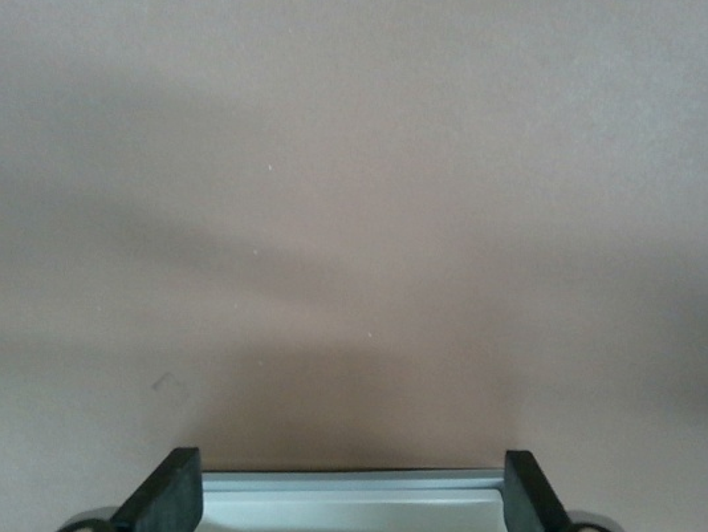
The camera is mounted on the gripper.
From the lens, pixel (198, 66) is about 31.4 cm away.
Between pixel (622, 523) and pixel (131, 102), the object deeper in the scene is pixel (622, 523).
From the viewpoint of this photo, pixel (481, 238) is 33.3 cm away.
